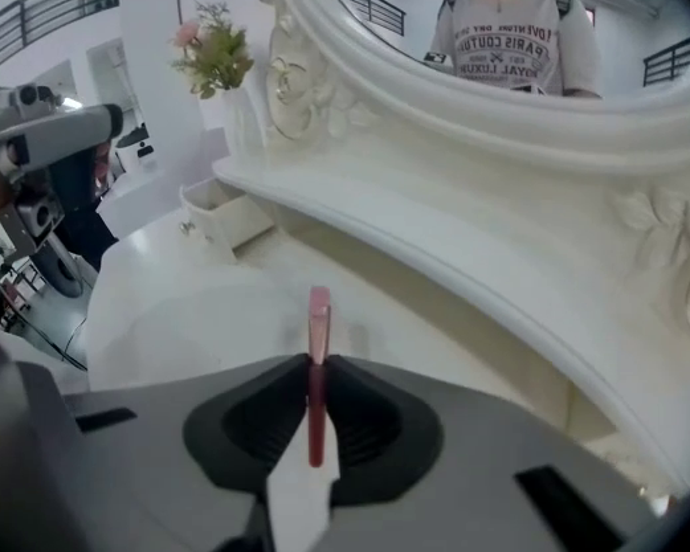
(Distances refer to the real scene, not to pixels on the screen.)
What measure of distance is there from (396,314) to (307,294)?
0.295 feet

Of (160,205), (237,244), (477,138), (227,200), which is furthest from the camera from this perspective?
(160,205)

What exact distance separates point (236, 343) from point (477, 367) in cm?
21.3

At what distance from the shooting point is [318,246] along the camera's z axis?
0.252 m

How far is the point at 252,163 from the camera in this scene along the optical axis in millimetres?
252

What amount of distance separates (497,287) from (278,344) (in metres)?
0.164

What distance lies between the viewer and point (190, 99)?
51.1 cm

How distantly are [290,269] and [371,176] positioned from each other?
150mm

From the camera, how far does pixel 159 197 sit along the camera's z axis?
0.653m

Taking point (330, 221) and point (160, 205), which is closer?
point (330, 221)

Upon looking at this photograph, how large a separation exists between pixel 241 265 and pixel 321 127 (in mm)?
218

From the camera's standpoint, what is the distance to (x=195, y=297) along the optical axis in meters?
0.195

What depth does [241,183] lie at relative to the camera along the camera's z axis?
0.201m

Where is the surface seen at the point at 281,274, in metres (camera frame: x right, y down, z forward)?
(-0.073, -0.001, 0.221)

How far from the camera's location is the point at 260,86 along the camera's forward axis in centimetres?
27.8

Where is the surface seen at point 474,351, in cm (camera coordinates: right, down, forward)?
(11.6, 6.8, 16.2)

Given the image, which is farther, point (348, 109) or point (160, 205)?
point (160, 205)

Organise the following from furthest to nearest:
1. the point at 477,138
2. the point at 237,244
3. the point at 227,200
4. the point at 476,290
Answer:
the point at 227,200
the point at 237,244
the point at 477,138
the point at 476,290

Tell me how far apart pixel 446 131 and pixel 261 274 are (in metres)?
0.239

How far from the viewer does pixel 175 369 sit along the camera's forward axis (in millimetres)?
140

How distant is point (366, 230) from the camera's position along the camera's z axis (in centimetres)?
13.2

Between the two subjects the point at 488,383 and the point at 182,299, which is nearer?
the point at 488,383

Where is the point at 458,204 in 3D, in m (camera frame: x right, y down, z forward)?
(0.107, -0.064, 0.168)
